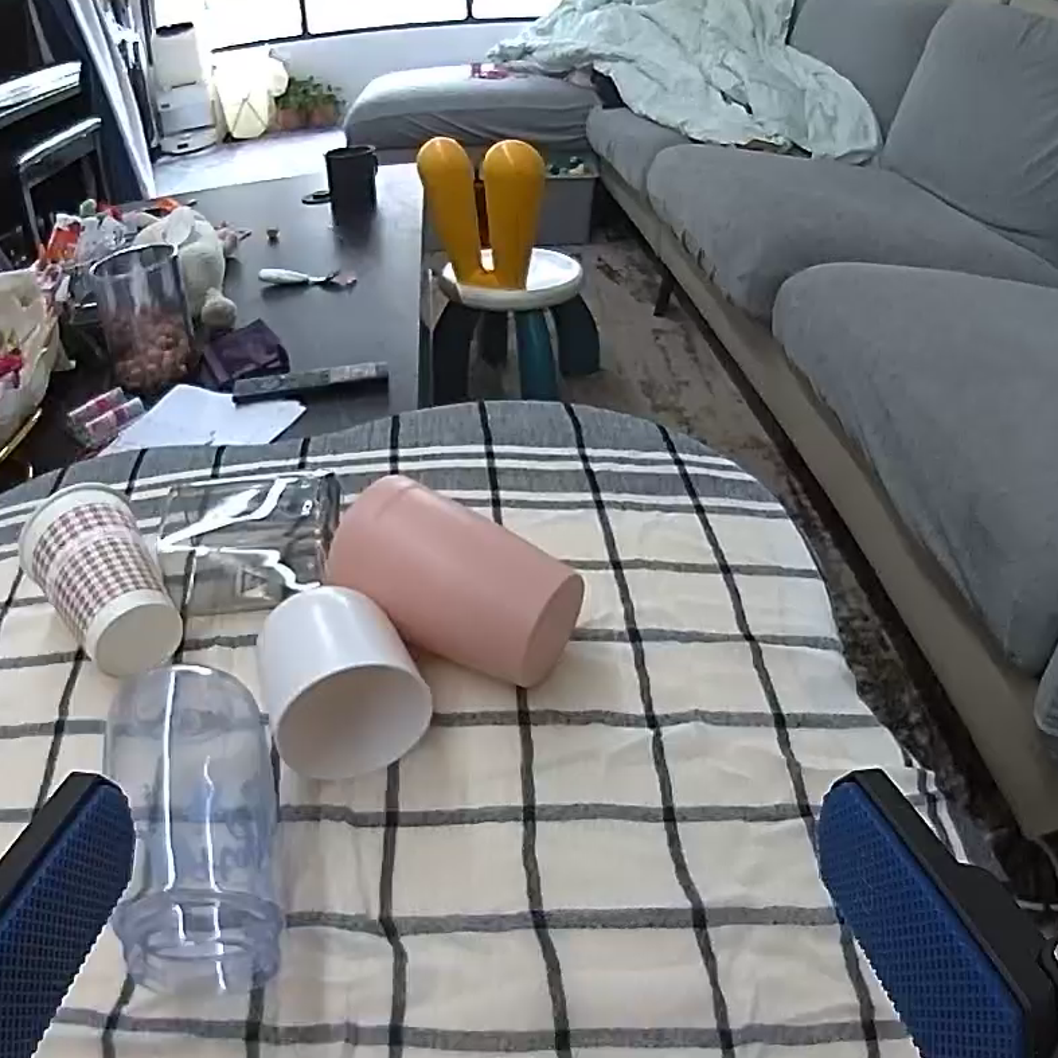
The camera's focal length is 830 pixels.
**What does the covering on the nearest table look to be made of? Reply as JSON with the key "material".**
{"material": "fabric"}

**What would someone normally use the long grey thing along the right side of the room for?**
It's a sofa, used for sitting or lounging on.

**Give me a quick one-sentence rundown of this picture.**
Several cups and clear containers lie on a table with a checked cloth, between two blue gripper pads, with a living room behind.

**distance from camera to the pink cup near 455,592? No need to be exact.**
Roughly 37 centimeters

**Would you mind estimating how wide the white cup near 342,679 is? No need to be exact.**
Roughly 6 centimeters

**need distance the pink cup near 455,592 to the dark coffee table near 327,249
No need to be exact.**
Roughly 97 centimeters

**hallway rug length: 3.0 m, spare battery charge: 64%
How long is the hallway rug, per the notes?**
The hallway rug is 3.0 m long.

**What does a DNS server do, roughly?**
Turns domain names into IP addresses

